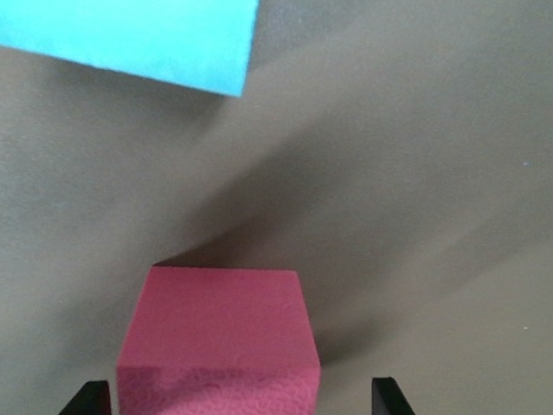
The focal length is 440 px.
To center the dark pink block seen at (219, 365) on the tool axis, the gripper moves 0.2 inches left and 0.9 inches up.
